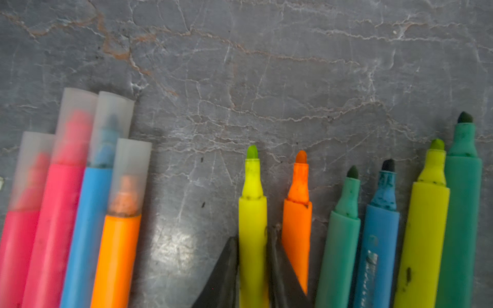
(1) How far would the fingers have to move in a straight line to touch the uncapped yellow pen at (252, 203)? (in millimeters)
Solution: 26
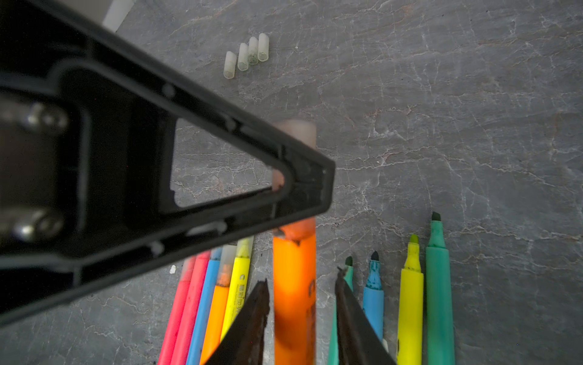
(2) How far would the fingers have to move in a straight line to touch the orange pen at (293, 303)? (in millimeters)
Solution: 18
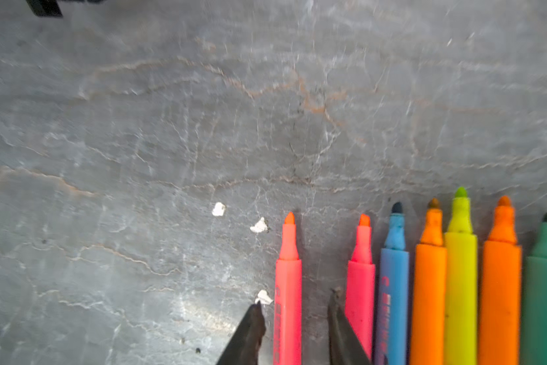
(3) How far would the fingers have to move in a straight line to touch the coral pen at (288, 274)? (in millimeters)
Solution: 30
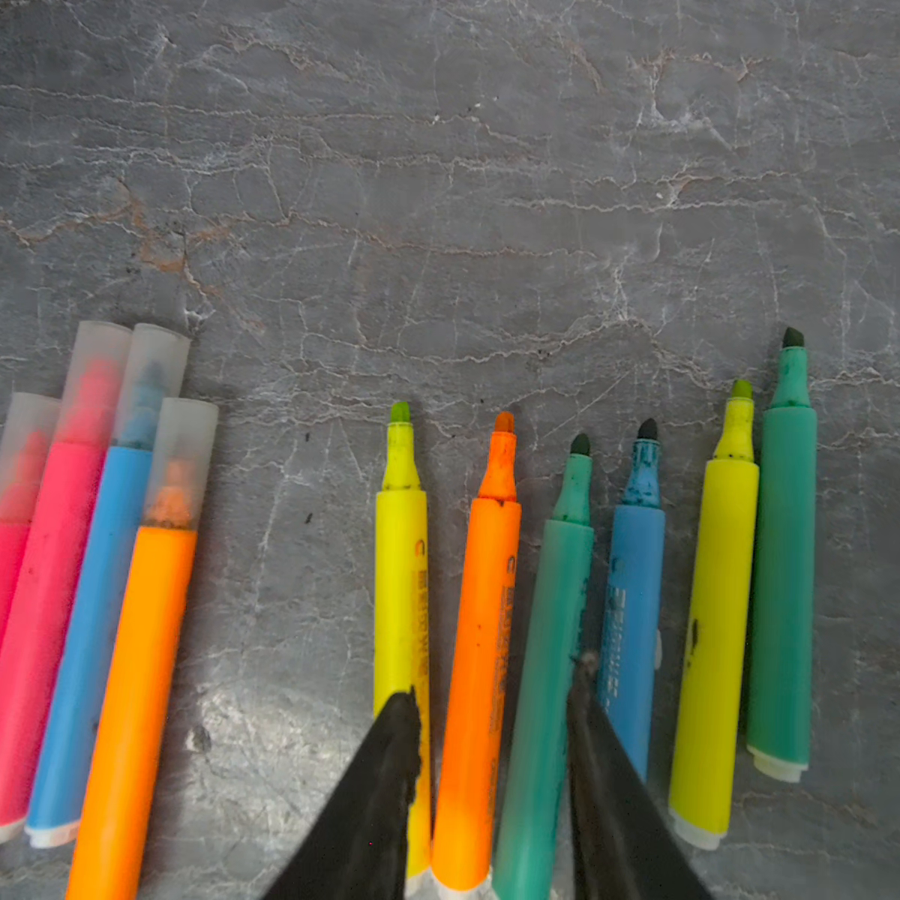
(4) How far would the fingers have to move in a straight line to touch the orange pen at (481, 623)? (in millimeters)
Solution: 45
